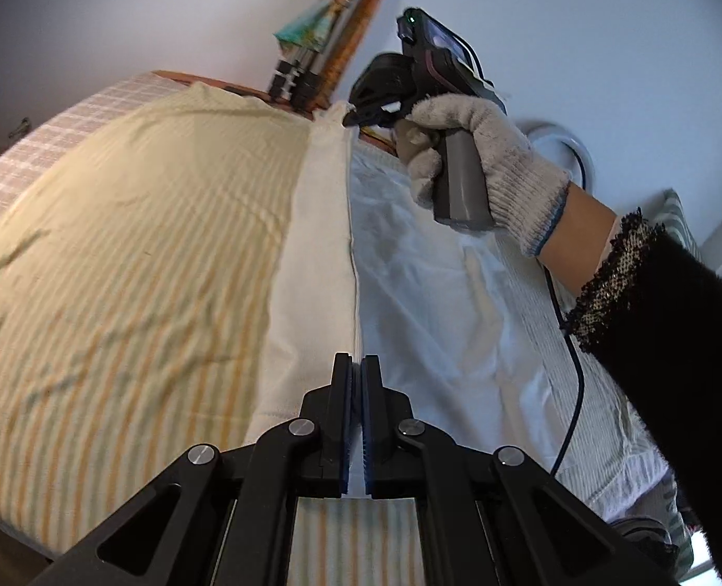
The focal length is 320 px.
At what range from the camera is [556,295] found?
463 millimetres

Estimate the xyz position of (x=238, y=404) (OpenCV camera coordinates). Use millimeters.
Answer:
(-64, 59, 153)

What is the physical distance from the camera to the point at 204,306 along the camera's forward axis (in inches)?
7.04

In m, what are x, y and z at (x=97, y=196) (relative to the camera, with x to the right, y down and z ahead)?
(-0.209, -0.075, 0.183)

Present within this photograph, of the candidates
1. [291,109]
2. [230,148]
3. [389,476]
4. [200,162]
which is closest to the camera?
[389,476]

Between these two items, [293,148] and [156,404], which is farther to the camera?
[293,148]

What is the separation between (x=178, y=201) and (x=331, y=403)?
0.222 metres

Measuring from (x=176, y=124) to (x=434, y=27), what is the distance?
291 mm

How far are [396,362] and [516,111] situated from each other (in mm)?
572

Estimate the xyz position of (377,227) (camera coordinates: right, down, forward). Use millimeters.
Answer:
(17, -67, 324)

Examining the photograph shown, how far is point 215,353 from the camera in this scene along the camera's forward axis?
16.4cm

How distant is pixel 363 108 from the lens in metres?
0.266

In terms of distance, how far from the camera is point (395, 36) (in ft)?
1.361

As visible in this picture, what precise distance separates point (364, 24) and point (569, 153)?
19.97 inches

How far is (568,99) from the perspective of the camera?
471 mm

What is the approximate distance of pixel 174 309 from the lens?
0.547ft

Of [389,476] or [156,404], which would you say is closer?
[389,476]

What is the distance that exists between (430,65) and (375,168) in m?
0.249

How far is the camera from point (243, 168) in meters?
0.288

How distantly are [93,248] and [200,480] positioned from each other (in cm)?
19.3

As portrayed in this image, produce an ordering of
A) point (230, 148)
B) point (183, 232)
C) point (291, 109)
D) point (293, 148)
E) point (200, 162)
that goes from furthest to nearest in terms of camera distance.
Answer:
point (291, 109)
point (293, 148)
point (230, 148)
point (200, 162)
point (183, 232)

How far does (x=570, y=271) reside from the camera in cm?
15.3

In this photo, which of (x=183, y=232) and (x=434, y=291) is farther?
(x=434, y=291)
